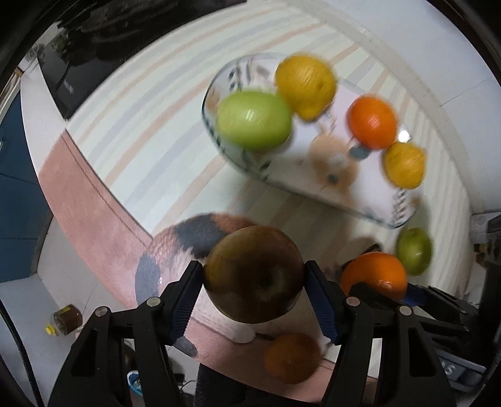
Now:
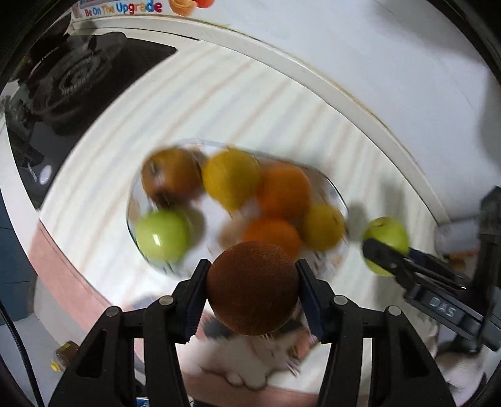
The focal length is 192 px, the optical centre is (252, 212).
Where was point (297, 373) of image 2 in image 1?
hidden
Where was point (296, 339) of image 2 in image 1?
hidden
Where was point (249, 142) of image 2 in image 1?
hidden
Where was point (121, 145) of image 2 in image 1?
[192, 57]
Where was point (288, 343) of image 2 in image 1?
hidden
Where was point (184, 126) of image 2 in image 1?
[267, 52]
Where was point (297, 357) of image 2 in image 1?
hidden
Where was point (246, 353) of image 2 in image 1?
hidden
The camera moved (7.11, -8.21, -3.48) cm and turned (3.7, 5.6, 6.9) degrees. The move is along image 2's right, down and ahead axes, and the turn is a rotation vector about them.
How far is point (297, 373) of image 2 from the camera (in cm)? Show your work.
In image 1: hidden, so can't triangulate
Estimated depth ≈ 21.7 cm
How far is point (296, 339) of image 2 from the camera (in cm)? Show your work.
In image 1: hidden, so can't triangulate
Estimated depth ≈ 22.7 cm
